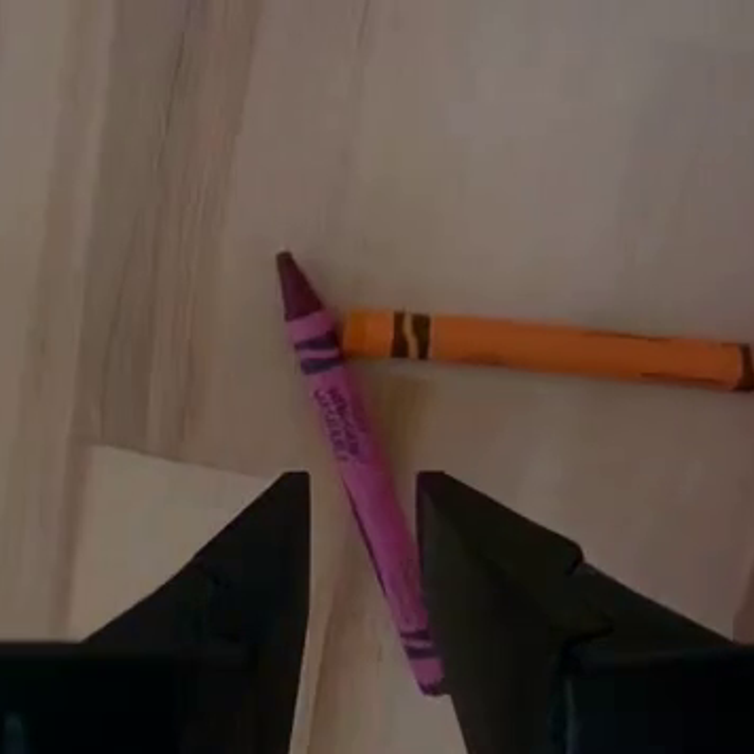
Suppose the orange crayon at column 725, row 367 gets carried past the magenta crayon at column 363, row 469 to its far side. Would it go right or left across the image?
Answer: Left.
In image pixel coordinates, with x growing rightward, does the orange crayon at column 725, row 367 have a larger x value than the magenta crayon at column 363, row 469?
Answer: Yes.
